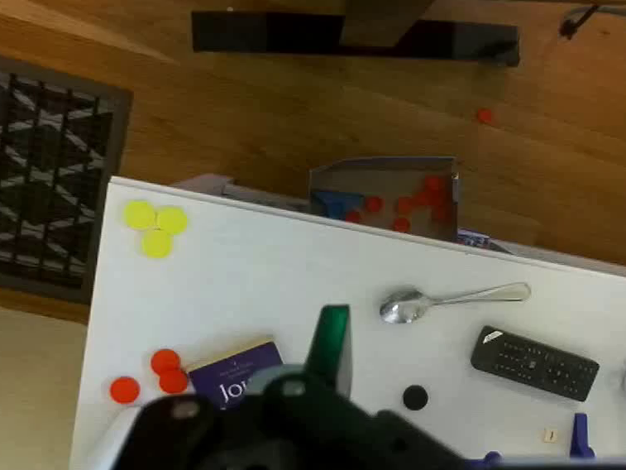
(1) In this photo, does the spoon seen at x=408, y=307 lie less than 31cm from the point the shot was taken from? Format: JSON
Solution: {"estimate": false}
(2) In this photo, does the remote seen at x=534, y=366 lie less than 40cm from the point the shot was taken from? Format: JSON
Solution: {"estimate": false}
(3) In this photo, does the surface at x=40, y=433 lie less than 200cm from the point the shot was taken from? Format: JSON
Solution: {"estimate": true}
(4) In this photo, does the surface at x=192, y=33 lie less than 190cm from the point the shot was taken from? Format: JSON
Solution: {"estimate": true}
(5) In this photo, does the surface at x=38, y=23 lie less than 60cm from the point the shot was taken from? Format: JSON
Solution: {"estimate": false}
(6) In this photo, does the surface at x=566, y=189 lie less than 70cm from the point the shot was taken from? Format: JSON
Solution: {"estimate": false}
